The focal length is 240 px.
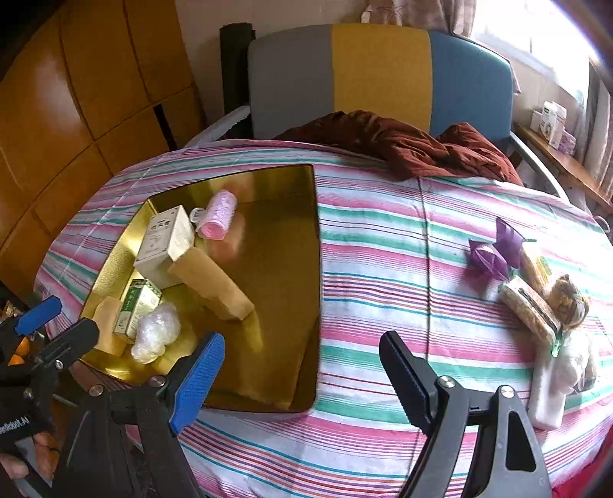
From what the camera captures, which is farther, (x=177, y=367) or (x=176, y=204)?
(x=176, y=204)

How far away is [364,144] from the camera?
1.168ft

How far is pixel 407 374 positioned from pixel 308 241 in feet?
0.680

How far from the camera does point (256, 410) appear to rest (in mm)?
120

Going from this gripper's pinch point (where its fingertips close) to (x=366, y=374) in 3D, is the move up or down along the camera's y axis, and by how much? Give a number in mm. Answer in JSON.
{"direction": "down", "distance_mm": 50}

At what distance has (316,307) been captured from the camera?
0.713ft

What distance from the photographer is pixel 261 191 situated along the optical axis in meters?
0.314

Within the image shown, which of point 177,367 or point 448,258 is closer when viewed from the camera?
point 177,367

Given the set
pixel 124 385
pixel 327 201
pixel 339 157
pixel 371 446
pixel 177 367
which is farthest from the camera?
pixel 339 157

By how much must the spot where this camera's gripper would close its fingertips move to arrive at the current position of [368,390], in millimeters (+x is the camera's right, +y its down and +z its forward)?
(52, 61, 34)

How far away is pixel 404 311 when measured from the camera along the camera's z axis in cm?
20.2

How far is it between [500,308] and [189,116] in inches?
60.27

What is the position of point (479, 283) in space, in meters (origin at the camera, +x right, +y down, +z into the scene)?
(0.201, 0.018, 0.210)

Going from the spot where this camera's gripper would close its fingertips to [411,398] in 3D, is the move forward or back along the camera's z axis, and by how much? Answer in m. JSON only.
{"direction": "back", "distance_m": 0.057}

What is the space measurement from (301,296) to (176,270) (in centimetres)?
12.0

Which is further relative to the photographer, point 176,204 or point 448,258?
point 176,204

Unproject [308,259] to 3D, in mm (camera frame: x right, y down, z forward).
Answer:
(8, -9, 254)

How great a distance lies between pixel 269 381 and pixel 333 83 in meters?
0.953

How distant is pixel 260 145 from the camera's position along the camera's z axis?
0.470 m

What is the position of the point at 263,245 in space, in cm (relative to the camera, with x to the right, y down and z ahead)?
(-4.5, -2.6, 27.6)

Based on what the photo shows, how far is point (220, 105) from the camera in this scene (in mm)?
1115

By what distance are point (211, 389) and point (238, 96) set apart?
3.825 ft

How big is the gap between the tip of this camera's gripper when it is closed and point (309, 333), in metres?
0.077

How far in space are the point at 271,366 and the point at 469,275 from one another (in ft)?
0.759

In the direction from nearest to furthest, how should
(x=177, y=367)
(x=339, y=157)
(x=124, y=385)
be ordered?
(x=177, y=367)
(x=124, y=385)
(x=339, y=157)

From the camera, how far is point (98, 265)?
0.314m

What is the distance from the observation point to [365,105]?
2.322 feet
